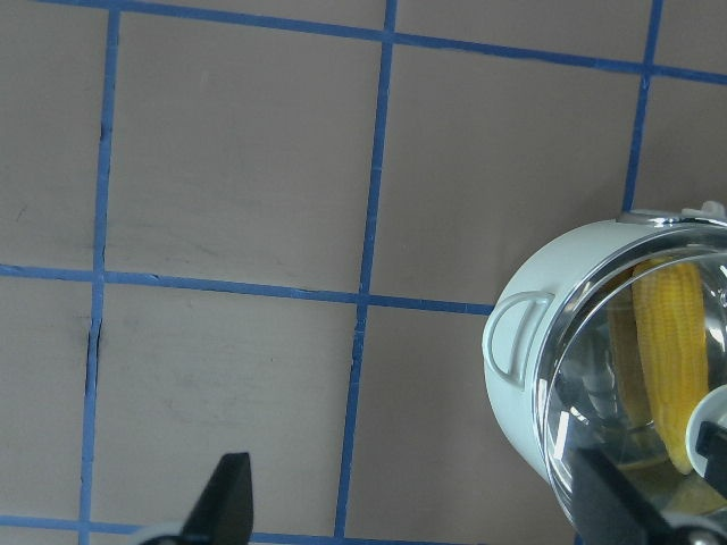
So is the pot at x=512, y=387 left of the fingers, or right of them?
right
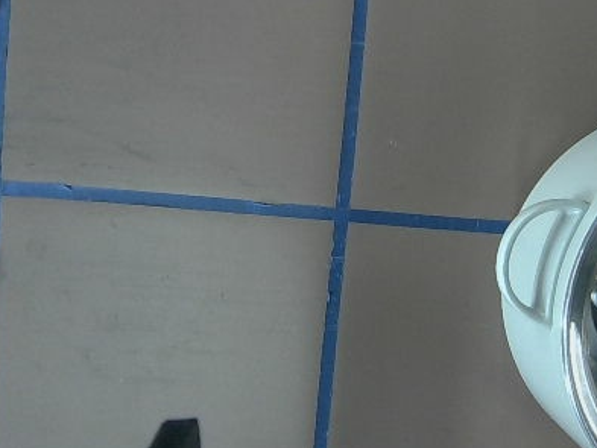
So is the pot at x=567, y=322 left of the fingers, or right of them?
right
